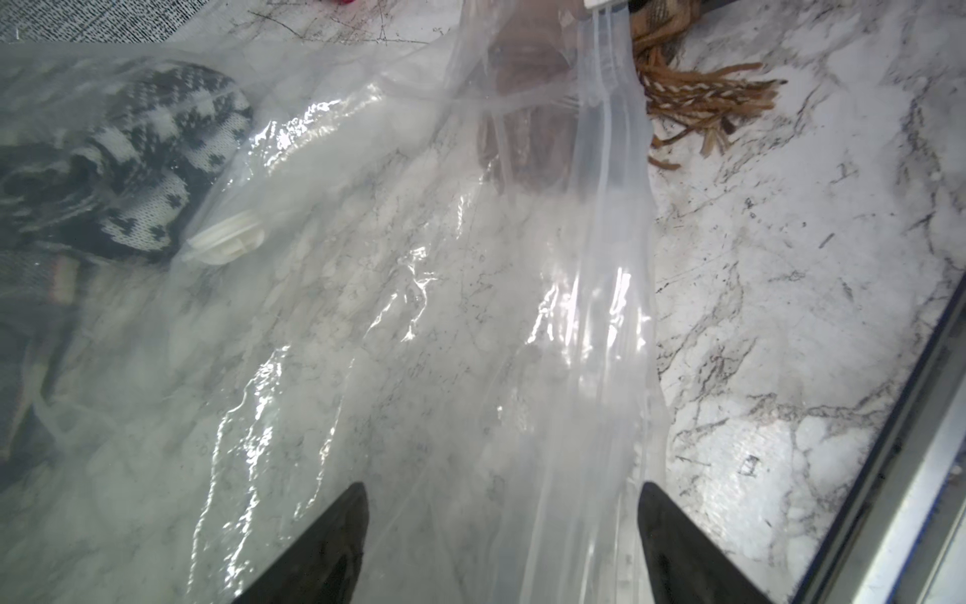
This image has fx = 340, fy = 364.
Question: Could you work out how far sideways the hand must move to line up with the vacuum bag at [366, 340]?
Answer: left: 7.9 centimeters

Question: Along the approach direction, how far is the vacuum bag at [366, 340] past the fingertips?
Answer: 11.7 centimeters

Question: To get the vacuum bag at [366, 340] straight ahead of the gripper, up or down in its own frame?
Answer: down

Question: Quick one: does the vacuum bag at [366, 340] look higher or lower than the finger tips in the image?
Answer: higher

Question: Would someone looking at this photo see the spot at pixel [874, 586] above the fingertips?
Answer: no

